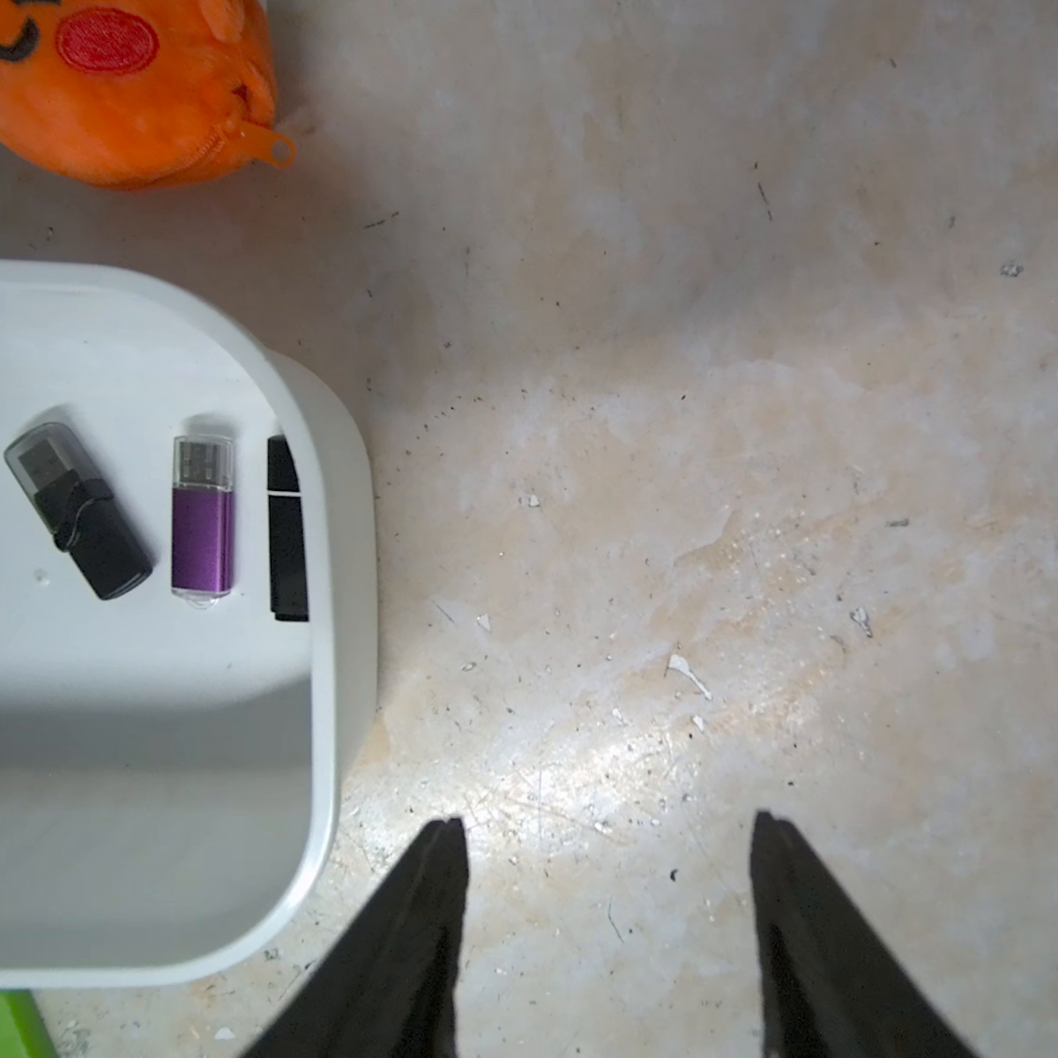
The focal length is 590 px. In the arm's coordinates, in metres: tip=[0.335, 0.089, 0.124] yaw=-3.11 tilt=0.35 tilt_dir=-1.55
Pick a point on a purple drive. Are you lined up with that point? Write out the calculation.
Purple drive: at (203, 472)
Where the gripper would land: (587, 634)
Gap right in the picture ≈ -0.125 m
Gap up in the picture ≈ 0.053 m
Picture right, in the arm's axes = (cos(yaw), sin(yaw)) = (cos(-3.11), sin(-3.11)) = (-1.000, -0.032)
Picture up, in the arm's axes = (-sin(yaw), cos(yaw)) = (0.032, -1.000)
Move = gap right × picture right + gap up × picture up = -0.125 × (-1.000, -0.032) + 0.053 × (0.032, -1.000) = (0.127, -0.049) m
New position = tip + move = (0.335, 0.089) + (0.127, -0.049) = (0.462, 0.040) m
Distance to move = √(0.127² + (-0.049)²) = 0.136 m
Lined up (within 0.02 m)? 0.136 ≥ 0.02, so no
